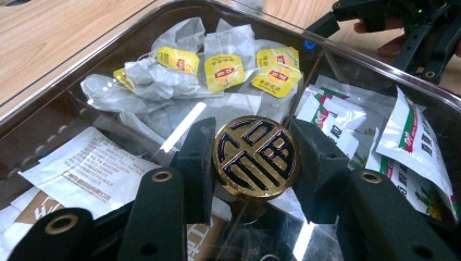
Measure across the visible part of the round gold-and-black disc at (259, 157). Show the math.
Physical size ≈ 3.2 cm
Endpoints: (213, 157), (299, 157)
Apparent size = 299 - 213 = 86 px
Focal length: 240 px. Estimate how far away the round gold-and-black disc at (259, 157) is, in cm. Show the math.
Distance = focal length · physical size / apparent size = 240 · 3.2 / 86 = 8.9 cm
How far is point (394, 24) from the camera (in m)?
0.22
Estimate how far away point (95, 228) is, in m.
0.06
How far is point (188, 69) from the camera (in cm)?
18.0
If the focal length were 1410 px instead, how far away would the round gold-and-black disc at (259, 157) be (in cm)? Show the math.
Distance = focal length · physical size / apparent size = 1410 · 3.2 / 86 = 52.5 cm
